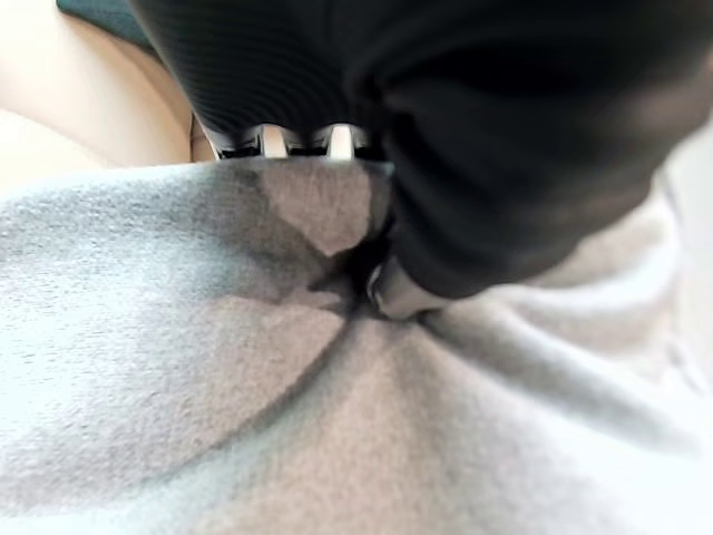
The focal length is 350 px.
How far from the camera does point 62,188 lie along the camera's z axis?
76 mm

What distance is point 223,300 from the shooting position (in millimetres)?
80

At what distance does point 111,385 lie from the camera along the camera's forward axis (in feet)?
0.236

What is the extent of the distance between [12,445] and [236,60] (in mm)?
85

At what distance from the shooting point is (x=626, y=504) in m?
0.095

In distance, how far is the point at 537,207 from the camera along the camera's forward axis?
5.8cm

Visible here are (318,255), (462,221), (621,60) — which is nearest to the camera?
(621,60)

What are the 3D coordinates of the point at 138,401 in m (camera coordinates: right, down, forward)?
(-0.047, 0.024, 0.073)

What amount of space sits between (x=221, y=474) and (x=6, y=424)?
0.042m

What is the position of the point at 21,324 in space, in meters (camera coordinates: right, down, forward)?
(-0.070, 0.008, 0.071)

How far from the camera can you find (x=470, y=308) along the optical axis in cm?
9.5

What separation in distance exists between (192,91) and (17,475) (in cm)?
8.3

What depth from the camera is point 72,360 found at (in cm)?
7.1

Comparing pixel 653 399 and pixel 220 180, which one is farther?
pixel 653 399

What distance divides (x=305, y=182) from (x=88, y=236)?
0.161ft

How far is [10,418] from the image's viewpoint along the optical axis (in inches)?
2.65

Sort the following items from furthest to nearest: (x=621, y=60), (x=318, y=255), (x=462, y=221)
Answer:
(x=318, y=255), (x=462, y=221), (x=621, y=60)

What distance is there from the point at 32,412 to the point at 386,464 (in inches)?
2.95

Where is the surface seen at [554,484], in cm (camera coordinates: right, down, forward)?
(5.0, 5.2, 9.2)

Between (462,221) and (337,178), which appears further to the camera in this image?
(337,178)

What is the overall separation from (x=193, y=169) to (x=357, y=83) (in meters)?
0.046

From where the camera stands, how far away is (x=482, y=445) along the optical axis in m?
0.092
